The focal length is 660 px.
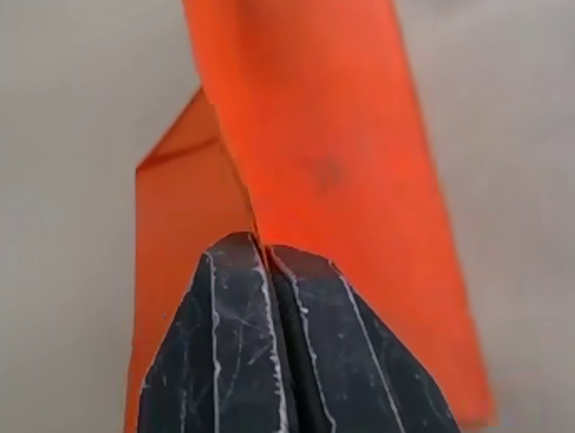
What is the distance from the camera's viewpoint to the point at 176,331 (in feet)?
0.237

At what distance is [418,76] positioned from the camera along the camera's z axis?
149 mm

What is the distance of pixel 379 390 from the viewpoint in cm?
6.6

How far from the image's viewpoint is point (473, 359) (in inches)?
4.70

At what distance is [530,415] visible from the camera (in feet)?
0.380

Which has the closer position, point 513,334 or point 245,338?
point 245,338

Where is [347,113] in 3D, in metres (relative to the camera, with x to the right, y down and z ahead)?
(0.012, -0.022, 0.138)

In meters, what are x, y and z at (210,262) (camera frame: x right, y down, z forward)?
(-0.010, 0.006, 0.081)

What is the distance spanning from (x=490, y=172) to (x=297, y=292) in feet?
0.246

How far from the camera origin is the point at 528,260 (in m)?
0.127

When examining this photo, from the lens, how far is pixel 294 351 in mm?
69

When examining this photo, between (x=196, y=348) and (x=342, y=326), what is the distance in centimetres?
1.6

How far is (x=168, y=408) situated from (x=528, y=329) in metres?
0.080

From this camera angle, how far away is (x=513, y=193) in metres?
0.133

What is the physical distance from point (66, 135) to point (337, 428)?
15.0cm

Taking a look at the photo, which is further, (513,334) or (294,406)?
(513,334)

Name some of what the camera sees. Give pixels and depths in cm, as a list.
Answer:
- sheet (331, 150): 13.4 cm
